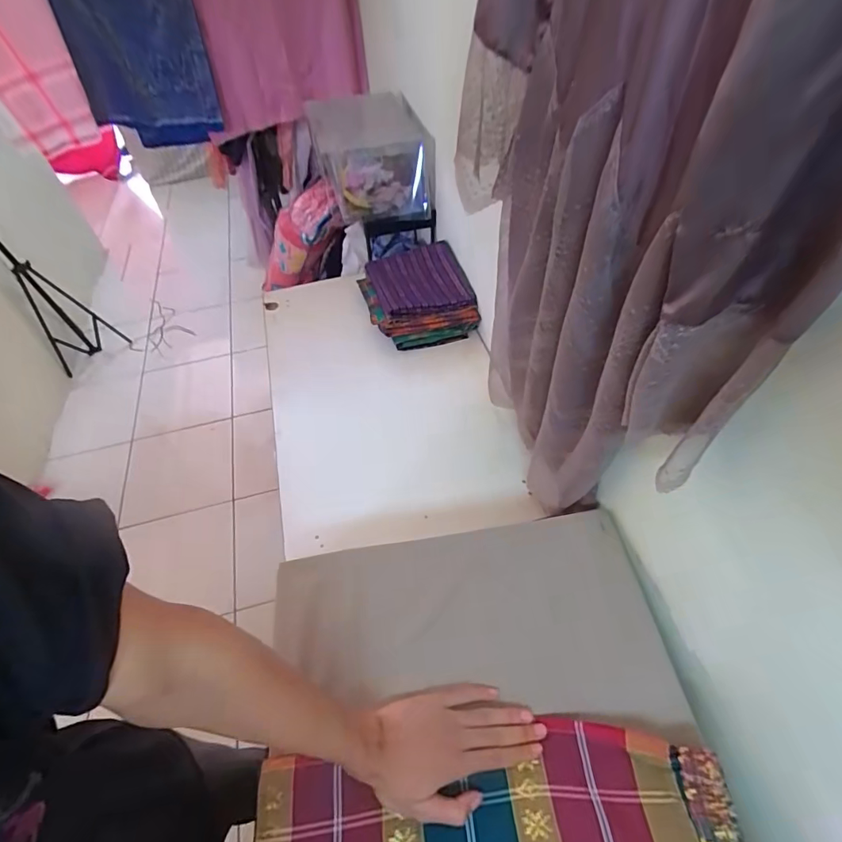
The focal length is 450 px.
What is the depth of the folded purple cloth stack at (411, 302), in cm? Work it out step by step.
Edges: (369, 316), (470, 283)
Real size: about 27.7 cm
Apparent size = sqrt((470 - 369)^2 + (316 - 283)^2) = 106 px
Depth = focal length * real size / apparent size = 450 * 27.7 / 106 = 117.6 cm
